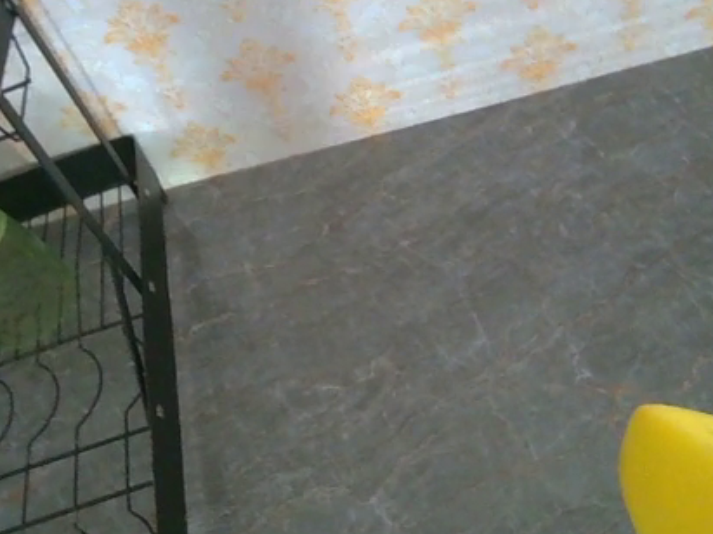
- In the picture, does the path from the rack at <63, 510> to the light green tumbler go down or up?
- up
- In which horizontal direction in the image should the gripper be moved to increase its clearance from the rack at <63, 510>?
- right
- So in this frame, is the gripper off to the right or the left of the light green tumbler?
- right
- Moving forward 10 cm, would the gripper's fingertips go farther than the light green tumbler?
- no
